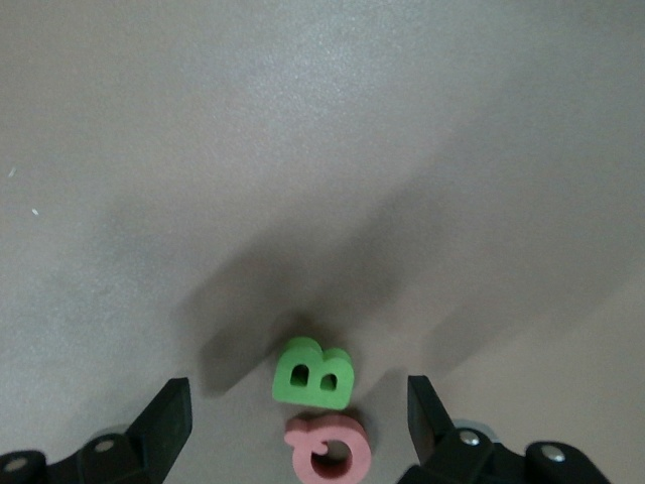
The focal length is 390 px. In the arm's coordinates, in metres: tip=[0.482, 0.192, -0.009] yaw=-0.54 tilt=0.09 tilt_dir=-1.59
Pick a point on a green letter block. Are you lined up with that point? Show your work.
Green letter block: pixel (314, 377)
Spot straight below the gripper: (299, 385)
Error right in the picture ≈ 0.006 m
Error up in the picture ≈ 0.012 m
Picture right, in the arm's axes = (cos(yaw), sin(yaw)) = (cos(-0.54), sin(-0.54)) = (0.858, -0.514)
Picture up, in the arm's axes = (-sin(yaw), cos(yaw)) = (0.514, 0.858)
Move = error right · picture right + error up · picture up = 0.006 · (0.858, -0.514) + 0.012 · (0.514, 0.858) = (0.011, 0.007) m
Goal = tip + move = (0.482, 0.192) + (0.011, 0.007) = (0.493, 0.199) m
Length of the move = √(0.011² + 0.007²) = 0.013 m
Lined up (within 0.02 m)? 0.013 < 0.02, so yes
